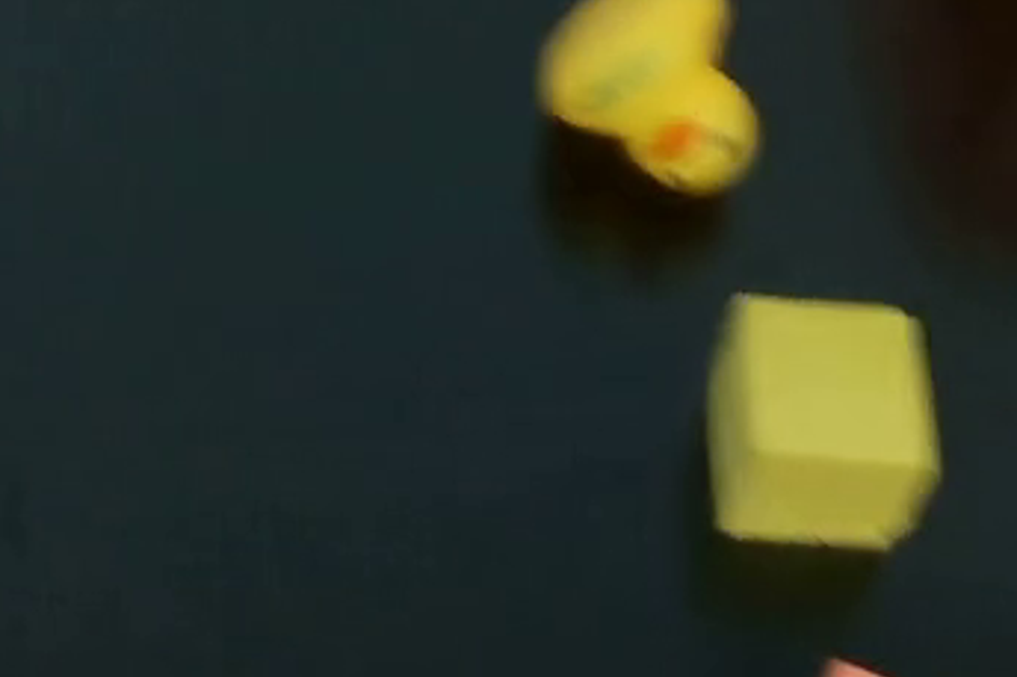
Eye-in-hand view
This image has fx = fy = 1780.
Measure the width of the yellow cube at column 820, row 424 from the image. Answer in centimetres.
I'd put it at 5.1 centimetres.
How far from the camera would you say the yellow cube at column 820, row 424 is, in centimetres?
Somewhere near 36.2 centimetres.
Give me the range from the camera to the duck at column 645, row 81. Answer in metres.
It's about 0.417 metres away.
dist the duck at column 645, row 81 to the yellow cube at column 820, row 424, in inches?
Looks like 3.8 inches.
